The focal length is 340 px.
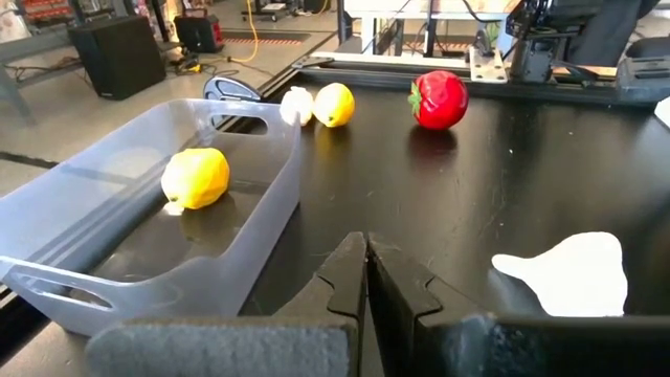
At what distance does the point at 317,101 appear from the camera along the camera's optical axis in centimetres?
41.3

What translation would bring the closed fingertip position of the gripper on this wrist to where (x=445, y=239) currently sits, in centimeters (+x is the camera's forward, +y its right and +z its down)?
(15.2, 7.3, 1.8)

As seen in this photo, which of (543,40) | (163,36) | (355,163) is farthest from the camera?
(163,36)

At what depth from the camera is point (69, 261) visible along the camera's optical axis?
0.242 meters

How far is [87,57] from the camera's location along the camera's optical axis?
8.972 feet

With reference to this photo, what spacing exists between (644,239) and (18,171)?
9.059ft

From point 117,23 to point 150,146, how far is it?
3.256 meters

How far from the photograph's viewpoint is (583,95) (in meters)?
0.455

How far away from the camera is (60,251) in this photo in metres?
0.235

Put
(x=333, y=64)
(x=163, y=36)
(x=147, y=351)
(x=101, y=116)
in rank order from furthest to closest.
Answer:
(x=163, y=36), (x=101, y=116), (x=333, y=64), (x=147, y=351)

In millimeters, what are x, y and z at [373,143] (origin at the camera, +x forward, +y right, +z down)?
(385, 41, -54)

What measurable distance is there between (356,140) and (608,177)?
0.251 metres

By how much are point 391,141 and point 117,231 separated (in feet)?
0.921

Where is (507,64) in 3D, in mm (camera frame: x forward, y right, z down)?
(556, 281, -210)

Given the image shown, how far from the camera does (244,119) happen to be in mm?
318

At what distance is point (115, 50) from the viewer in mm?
2774

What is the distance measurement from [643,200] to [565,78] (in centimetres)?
26.8

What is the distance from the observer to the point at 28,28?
2990 mm

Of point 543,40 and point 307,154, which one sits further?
point 543,40

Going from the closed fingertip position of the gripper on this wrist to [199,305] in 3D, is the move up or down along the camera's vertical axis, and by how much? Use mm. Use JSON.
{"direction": "down", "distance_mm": 40}

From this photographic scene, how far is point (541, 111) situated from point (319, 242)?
1.190 ft

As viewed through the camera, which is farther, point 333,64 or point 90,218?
point 333,64

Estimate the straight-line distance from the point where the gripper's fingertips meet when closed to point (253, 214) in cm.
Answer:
11.5

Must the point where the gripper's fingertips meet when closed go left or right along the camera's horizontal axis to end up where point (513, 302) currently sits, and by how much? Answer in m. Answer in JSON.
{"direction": "right", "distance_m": 0.102}

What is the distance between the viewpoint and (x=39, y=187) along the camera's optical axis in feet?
0.677

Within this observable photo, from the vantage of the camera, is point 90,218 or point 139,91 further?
point 139,91

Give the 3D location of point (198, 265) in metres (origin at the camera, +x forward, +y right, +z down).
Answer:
(0.160, -0.066, 0.035)
